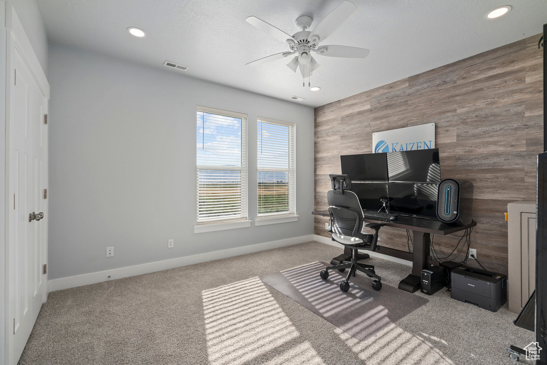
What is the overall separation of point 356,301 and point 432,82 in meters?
3.00

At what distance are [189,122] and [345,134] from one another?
8.76 feet

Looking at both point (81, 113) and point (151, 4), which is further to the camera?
point (81, 113)

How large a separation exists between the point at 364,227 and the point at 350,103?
7.39ft

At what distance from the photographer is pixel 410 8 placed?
2.26m

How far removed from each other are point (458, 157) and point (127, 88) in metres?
4.26

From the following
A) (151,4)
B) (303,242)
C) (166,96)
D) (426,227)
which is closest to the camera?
(151,4)

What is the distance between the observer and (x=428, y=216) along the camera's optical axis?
3281 mm

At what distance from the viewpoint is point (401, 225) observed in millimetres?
2848

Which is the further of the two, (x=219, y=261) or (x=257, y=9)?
(x=219, y=261)

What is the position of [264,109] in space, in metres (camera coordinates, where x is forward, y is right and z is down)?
(4.57, -0.17, -1.29)

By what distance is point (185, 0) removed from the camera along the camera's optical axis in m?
2.17

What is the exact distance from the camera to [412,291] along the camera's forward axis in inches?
111

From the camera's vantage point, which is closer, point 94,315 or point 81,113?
point 94,315

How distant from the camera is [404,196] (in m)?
3.54

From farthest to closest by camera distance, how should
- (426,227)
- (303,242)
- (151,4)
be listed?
(303,242), (426,227), (151,4)

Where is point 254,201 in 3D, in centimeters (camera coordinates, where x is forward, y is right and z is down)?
(443, -34, 32)

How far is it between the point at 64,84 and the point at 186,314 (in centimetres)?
281

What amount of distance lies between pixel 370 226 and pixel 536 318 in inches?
104

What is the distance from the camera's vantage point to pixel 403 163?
350cm

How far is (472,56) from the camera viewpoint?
3.10 m

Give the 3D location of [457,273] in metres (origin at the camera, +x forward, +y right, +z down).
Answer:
(2.63, 1.87, 0.93)

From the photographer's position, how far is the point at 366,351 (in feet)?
6.06
